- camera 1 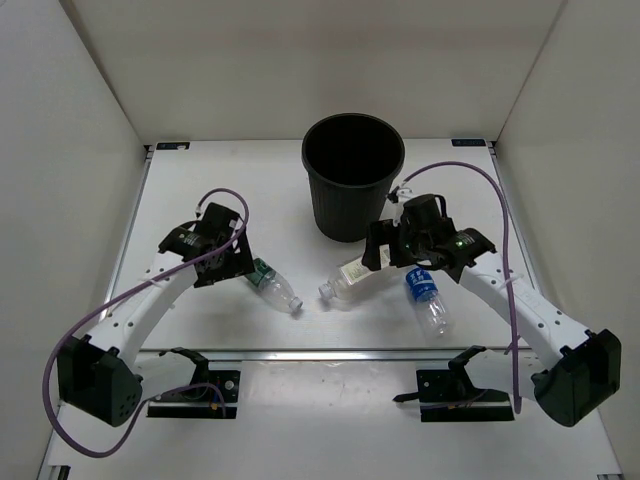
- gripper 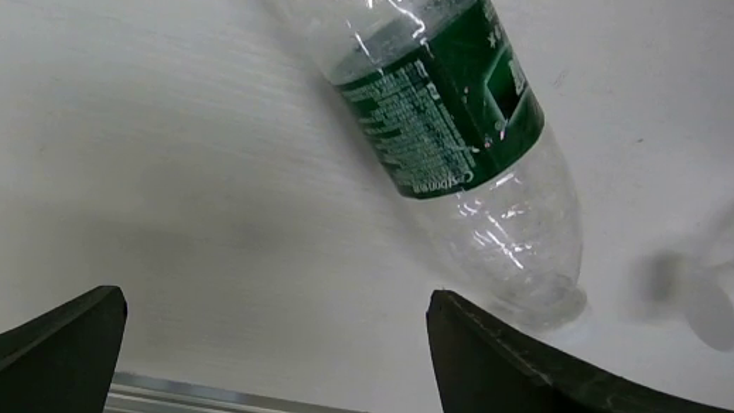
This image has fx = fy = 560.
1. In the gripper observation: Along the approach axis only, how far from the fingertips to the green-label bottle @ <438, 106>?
71 mm
